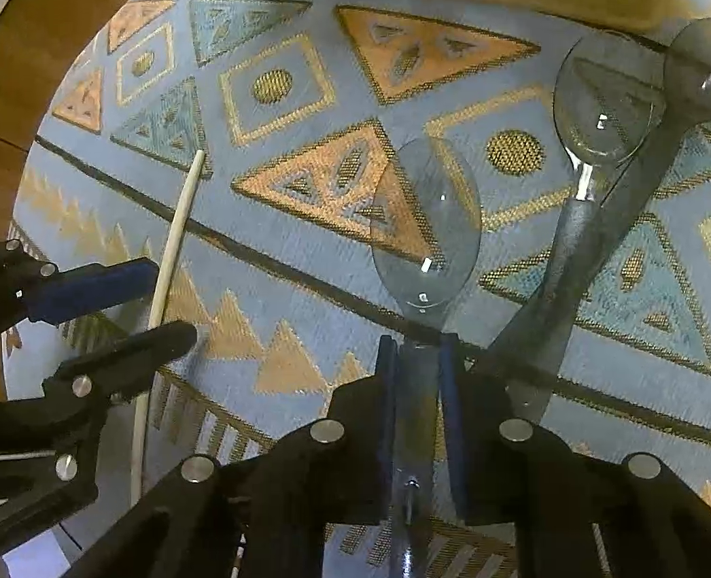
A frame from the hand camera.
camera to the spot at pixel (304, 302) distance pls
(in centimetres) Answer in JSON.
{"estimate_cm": 14.7}
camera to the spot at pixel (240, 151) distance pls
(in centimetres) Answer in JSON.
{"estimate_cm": 16.1}
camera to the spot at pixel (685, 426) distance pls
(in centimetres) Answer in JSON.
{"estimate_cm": 10.2}
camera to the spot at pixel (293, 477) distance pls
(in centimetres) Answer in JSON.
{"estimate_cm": 7.2}
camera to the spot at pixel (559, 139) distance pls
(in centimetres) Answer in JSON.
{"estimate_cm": 12.1}
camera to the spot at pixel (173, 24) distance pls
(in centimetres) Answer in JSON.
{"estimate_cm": 18.8}
